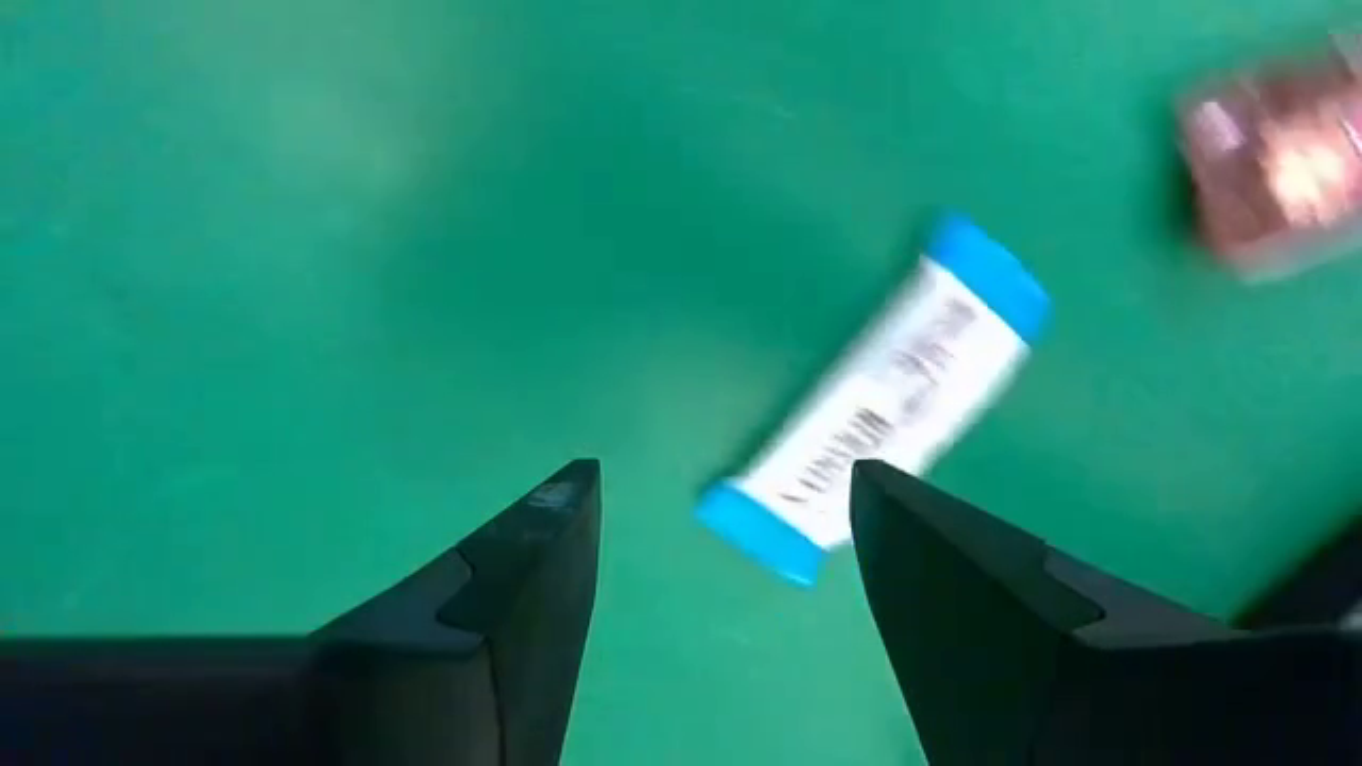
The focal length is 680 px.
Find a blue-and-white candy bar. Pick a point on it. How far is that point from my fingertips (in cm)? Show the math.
Where the fingertips would meet: pixel (745, 497), depth ≈ 10.9 cm
Blue-and-white candy bar: pixel (873, 426), depth ≈ 17.3 cm
Forward = object depth − fingertip depth = 17.3 − 10.9 = 6.4 cm
Right of the fingertips ≈ 3.9 cm
Down from the fingertips ≈ -0.7 cm
Distance = √(forward² + right² + down²) = √(6.4² + 3.9² + (-0.7)²) = 7.5 cm
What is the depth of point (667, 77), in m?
0.15
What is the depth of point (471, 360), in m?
0.17
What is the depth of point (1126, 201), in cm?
17.0
